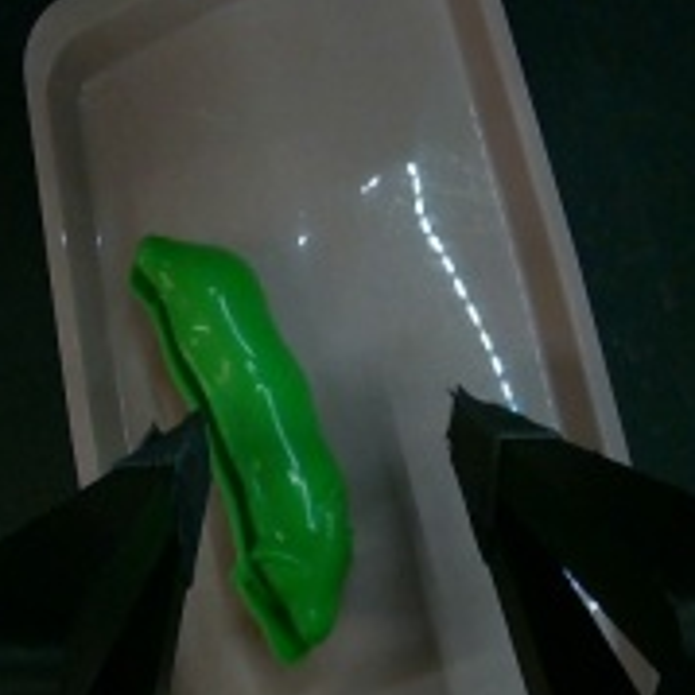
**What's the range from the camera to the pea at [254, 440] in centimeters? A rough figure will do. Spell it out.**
Fourteen centimetres

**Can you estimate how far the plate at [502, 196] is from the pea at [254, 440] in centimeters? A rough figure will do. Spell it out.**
Ten centimetres

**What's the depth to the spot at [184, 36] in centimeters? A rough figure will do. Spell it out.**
Twenty centimetres

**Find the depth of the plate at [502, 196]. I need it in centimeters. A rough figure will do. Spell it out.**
Nineteen centimetres

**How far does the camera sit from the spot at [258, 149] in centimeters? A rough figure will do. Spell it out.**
Nineteen centimetres

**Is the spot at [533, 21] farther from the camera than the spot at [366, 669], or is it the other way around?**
The spot at [533, 21]

